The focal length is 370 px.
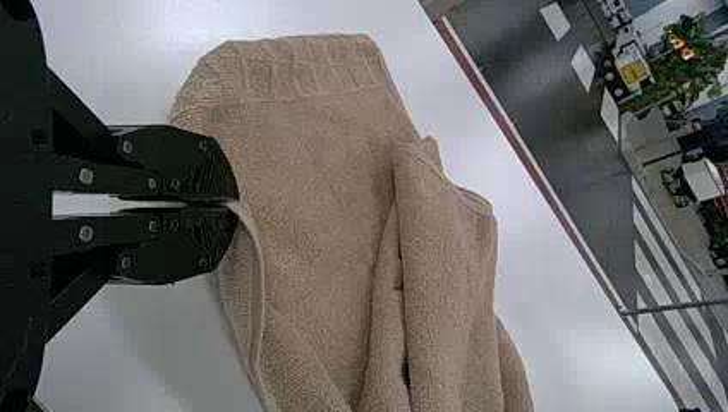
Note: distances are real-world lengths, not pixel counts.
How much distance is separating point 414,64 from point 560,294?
0.38 m

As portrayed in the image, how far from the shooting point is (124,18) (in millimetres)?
247

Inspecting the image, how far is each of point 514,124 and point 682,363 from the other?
120.97 inches

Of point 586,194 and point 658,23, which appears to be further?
point 658,23

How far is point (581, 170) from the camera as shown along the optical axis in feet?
12.63

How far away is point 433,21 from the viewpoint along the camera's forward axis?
2.67m

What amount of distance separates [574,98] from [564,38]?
1746mm

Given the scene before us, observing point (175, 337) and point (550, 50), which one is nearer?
point (175, 337)

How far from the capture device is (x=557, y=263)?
56.2 cm

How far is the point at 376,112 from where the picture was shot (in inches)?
15.20

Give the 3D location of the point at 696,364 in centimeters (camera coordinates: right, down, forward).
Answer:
(360.4, 174.4, 400.3)

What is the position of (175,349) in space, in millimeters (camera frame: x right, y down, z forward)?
(-101, 78, 197)

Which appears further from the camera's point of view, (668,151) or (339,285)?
(668,151)

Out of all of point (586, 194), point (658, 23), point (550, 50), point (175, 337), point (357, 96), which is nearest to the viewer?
point (175, 337)

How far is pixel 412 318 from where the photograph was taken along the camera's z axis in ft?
0.91

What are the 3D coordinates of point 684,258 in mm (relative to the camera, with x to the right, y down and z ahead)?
(4984, 842, 5730)

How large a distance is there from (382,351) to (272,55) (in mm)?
252

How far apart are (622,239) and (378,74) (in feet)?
14.68

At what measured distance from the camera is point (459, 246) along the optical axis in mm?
315

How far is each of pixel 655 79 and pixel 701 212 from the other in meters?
2.91

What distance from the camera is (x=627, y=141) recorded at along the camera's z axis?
5.97 m

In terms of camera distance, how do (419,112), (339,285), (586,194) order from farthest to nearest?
(586,194)
(419,112)
(339,285)

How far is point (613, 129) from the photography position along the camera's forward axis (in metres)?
5.85
